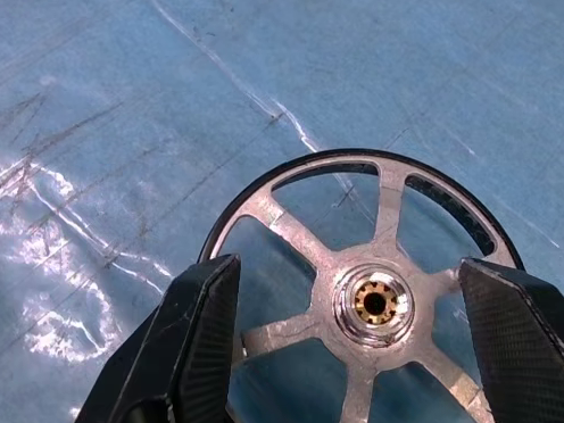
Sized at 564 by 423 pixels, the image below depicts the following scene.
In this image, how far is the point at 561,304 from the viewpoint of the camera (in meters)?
0.072

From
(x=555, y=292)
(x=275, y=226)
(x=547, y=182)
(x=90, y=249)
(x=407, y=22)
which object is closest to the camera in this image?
(x=555, y=292)

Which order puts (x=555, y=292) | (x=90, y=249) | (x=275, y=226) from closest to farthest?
(x=555, y=292), (x=275, y=226), (x=90, y=249)

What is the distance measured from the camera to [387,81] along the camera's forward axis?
166 mm

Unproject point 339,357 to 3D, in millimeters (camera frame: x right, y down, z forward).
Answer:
(12, 32, 96)

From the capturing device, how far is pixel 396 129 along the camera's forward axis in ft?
0.517

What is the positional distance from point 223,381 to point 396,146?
0.342ft

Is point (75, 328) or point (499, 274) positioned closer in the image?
point (499, 274)

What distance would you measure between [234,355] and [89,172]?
0.079 m

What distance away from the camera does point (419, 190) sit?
0.124m

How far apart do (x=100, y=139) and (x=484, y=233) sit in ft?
0.394

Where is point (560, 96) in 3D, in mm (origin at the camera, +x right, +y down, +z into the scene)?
(109, -45, 171)

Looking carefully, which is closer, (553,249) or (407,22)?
(553,249)

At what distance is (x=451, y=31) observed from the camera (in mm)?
179

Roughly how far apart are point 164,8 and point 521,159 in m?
0.144

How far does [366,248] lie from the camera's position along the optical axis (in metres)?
0.101

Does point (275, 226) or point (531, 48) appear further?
point (531, 48)

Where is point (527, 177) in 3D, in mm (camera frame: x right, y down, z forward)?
(87, -12, 154)

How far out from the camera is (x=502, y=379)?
0.080 metres

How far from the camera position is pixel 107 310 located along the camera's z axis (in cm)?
12.6

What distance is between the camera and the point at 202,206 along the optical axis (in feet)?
0.461

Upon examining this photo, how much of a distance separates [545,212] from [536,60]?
2.70 inches

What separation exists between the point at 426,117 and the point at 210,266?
0.108m
